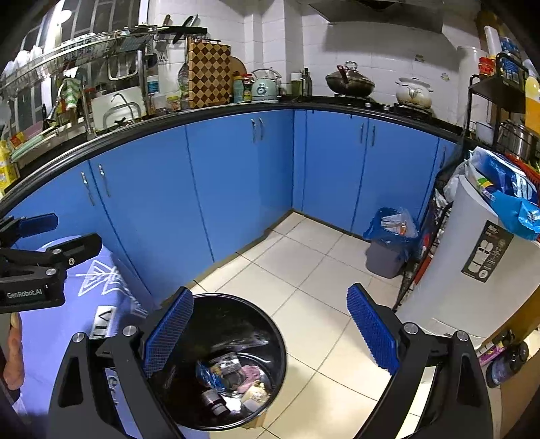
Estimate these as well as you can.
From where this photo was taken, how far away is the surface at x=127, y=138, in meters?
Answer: 0.490 m
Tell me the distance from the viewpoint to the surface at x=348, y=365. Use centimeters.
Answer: 62.3 cm
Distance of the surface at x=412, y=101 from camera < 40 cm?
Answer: no
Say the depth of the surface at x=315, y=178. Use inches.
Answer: 48.6 in
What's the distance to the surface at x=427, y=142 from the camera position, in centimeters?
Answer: 69.7 cm
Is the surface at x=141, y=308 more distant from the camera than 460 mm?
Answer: no
